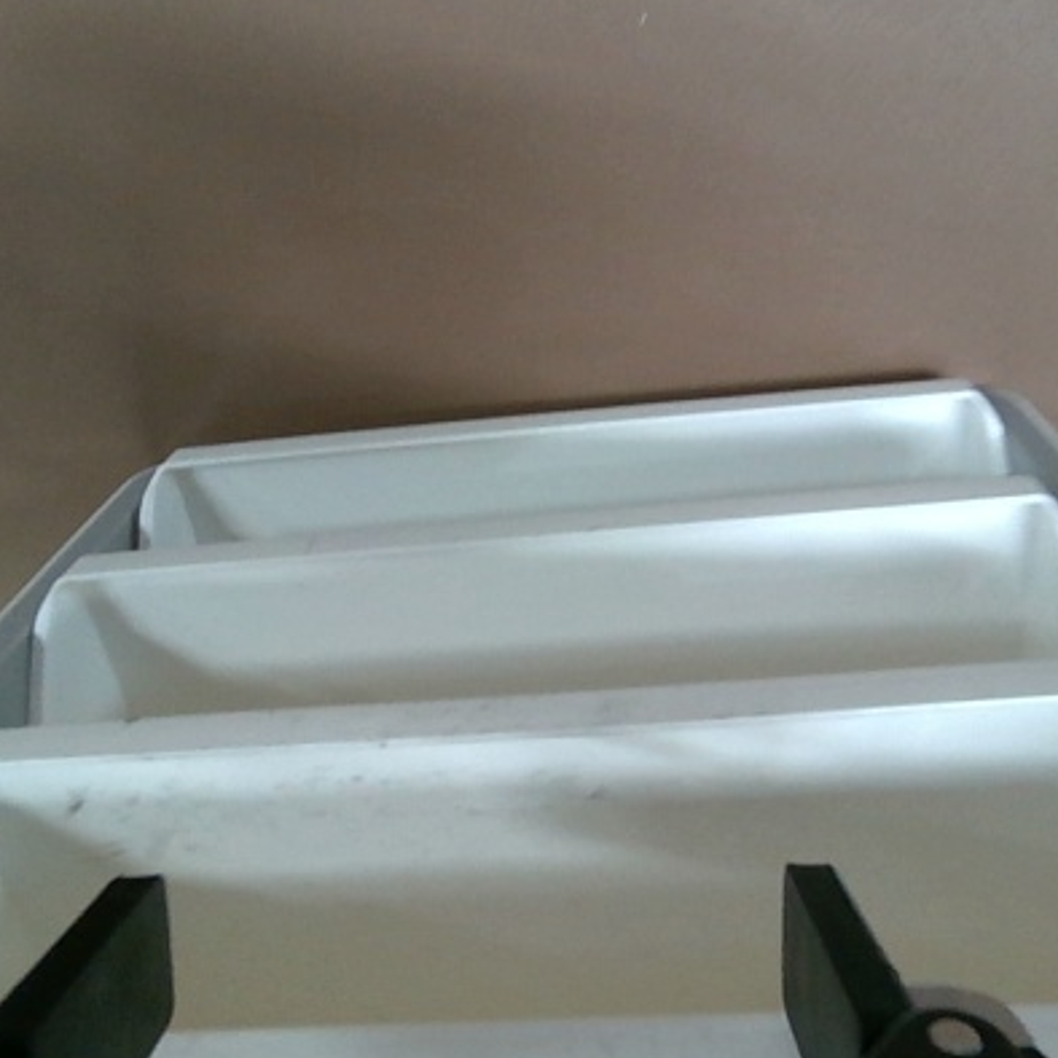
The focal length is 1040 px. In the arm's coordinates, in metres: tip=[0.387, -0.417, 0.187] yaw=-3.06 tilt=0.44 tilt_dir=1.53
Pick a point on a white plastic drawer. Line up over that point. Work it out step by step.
White plastic drawer: at (476, 471)
Spot straight below the gripper: (505, 711)
Gap right in the picture ≈ -0.021 m
Gap up in the picture ≈ -0.017 m, ignoring height (the point only appears above the landing spot because of the viewpoint)
Picture right, in the arm's axes = (cos(yaw), sin(yaw)) = (cos(-3.06), sin(-3.06)) = (-0.997, -0.082)
Picture up, in the arm's axes = (-sin(yaw), cos(yaw)) = (0.082, -0.997)
Move = gap right · picture right + gap up · picture up = -0.021 · (-0.997, -0.082) + (-0.017) · (0.082, -0.997) = (0.020, 0.019) m
Target = tip + move = (0.387, -0.417) + (0.020, 0.019) = (0.407, -0.398) m
Distance to move = √(0.020² + 0.019²) = 0.028 m
Lined up to begin with (within 0.02 m)? 0.028 ≥ 0.02, so no
